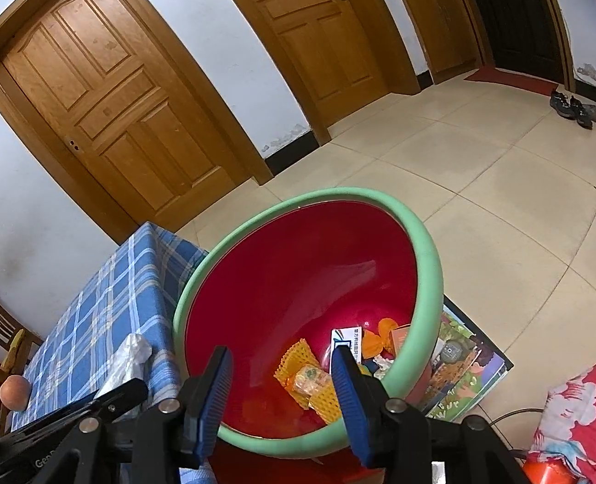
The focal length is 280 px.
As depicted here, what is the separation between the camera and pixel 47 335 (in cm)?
134.7

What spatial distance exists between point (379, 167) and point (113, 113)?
1.502 m

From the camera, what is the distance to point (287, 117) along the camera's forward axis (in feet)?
5.046

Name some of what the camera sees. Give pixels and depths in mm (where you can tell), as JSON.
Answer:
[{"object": "bin", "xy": [427, 275], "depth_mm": 156}, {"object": "orange ball", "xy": [15, 393]}]

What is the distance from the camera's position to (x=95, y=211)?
1.274 m

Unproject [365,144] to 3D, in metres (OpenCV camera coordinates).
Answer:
(0.374, -0.548, 1.483)

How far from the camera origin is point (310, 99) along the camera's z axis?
1.535 m

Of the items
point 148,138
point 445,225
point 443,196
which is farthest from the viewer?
point 148,138

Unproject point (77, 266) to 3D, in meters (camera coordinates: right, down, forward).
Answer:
(-1.332, 0.097, 1.333)

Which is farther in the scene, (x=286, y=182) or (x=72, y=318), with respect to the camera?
(x=286, y=182)

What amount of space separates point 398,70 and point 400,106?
36.2 cm

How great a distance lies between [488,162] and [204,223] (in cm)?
156.0

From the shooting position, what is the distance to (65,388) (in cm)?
23.3

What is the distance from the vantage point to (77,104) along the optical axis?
3.738ft

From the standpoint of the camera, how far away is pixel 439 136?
1.262m

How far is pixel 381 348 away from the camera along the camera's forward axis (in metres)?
0.369

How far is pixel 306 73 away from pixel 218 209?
1.081 m

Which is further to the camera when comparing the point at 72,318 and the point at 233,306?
the point at 72,318
